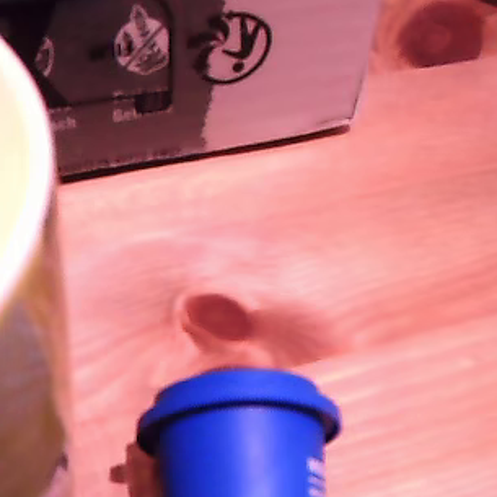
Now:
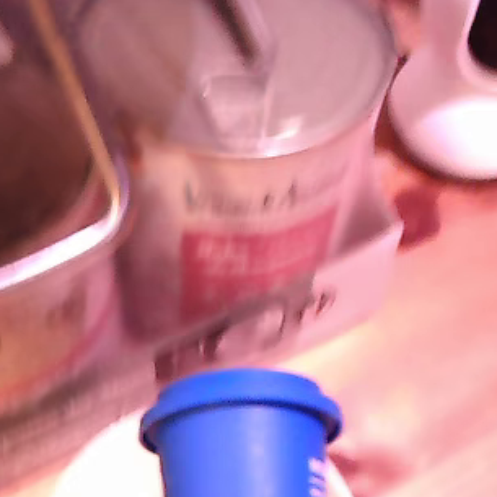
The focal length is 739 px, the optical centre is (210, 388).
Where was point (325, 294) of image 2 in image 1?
[253, 23]
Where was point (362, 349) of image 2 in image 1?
[318, 171]
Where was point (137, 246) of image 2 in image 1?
out of view
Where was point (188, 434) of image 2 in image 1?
moved
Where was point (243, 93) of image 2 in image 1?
out of view
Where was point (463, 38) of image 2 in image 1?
out of view
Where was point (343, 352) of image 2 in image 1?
[286, 170]
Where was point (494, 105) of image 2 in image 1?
out of view
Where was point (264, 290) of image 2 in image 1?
out of view
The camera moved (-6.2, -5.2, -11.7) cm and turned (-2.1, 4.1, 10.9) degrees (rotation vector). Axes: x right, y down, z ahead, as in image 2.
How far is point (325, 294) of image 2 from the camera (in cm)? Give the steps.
Match in image 1: (253, 23)
Lens distortion: small
Corrected for the turn = (253, 23) rotated by (2.1, -4.1, -10.9) degrees = (127, -8)
Disparity in y = -8 − 294 = -302 px
Pixels from centre = -8 − 388 = -396 px
Depth = (focal length × move down − pixels from centre × move ahead) ÷ disparity = (739 × (-5.2) − (-396) × (-11.7)) ÷ (-302) = (-3842.8 − 4633.2) ÷ (-302) = -8476 ÷ (-302) = 28.1 cm
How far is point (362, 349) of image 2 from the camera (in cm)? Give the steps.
Match in image 1: (318, 171)
Lens distortion: small
Corrected for the turn = (318, 171) rotated by (2.1, -4.1, -10.9) degrees = (220, 131)
Disparity in y = 131 − 349 = -218 px
Pixels from centre = 131 − 388 = -257 px
Depth = (focal length × move down − pixels from centre × move ahead) ÷ disparity = (739 × (-5.2) − (-257) × (-11.7)) ÷ (-218) = (-3842.8 − 3006.9) ÷ (-218) = -6849.7 ÷ (-218) = 31.4 cm
